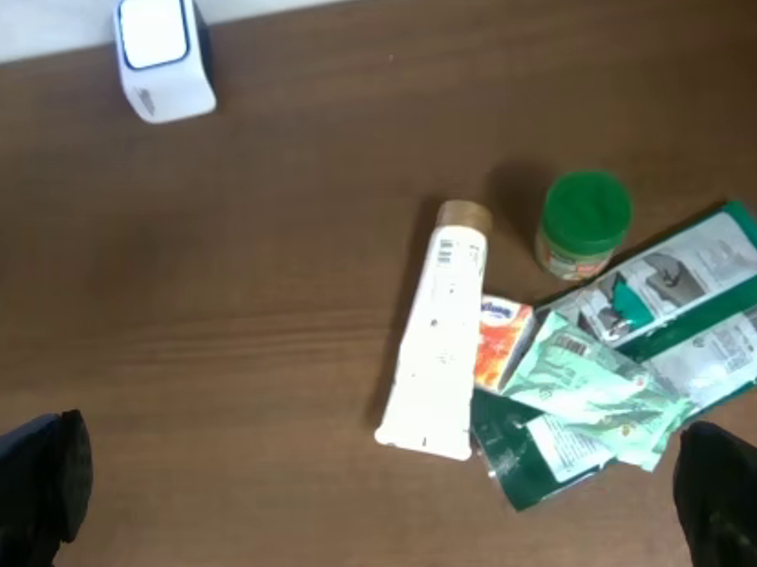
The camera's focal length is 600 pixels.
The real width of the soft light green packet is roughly sixty-six millimetres.
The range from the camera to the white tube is four hundred sixty-seven millimetres.
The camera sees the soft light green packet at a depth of four hundred forty-nine millimetres.
